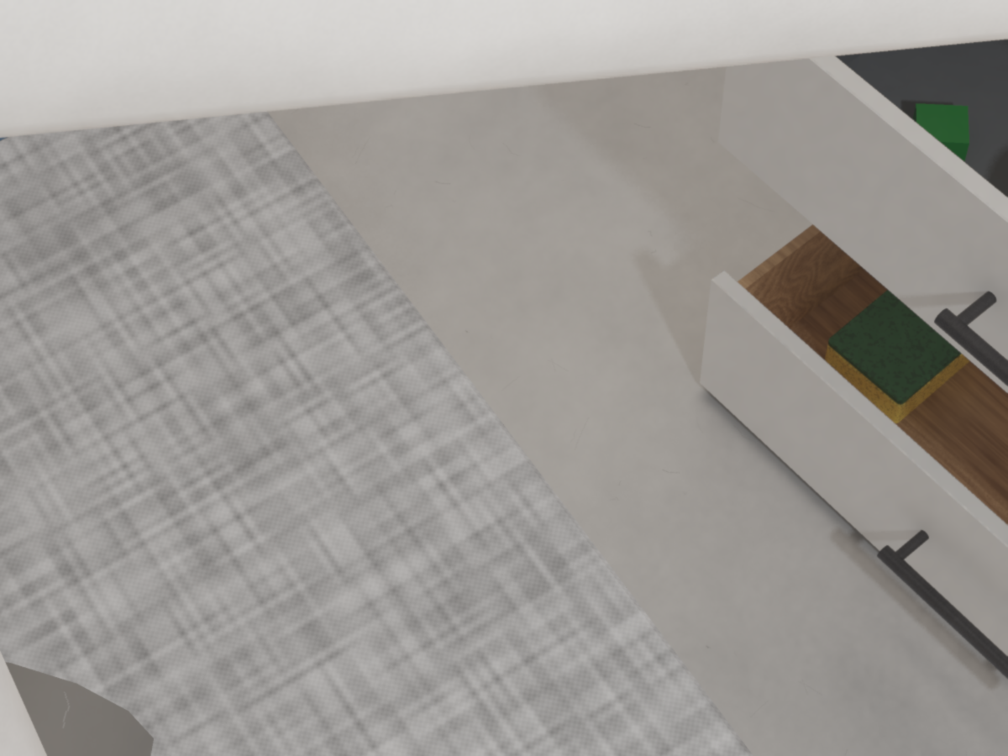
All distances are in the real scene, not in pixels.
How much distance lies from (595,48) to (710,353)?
47.73 inches

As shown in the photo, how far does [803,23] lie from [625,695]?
0.446 metres

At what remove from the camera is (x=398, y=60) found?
374 millimetres

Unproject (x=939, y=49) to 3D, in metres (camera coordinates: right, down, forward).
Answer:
(0.277, -0.208, 1.428)

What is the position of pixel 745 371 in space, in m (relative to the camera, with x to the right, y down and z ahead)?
(0.170, -0.004, 1.577)

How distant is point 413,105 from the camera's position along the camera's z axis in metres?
1.800

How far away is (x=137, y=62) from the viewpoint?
1.119 feet

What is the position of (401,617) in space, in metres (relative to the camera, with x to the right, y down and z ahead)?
(-0.039, 0.091, 0.851)

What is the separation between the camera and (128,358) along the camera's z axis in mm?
913

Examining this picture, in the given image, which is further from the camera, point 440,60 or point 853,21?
point 853,21

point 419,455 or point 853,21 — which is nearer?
point 853,21

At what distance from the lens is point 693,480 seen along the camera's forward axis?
5.310ft

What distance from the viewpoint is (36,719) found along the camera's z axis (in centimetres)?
60.9

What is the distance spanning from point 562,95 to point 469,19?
1439 millimetres

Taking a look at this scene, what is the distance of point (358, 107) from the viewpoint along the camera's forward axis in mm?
1800

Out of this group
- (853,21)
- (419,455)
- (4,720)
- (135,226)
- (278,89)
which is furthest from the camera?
(135,226)

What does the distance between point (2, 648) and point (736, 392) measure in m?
0.847

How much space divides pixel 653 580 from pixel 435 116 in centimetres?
44.2

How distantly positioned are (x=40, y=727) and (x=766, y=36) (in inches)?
11.78

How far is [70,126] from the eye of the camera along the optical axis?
0.357 m

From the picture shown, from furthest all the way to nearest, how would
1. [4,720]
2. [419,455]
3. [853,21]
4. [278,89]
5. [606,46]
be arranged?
[419,455], [4,720], [853,21], [606,46], [278,89]

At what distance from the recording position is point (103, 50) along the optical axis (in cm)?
33.6
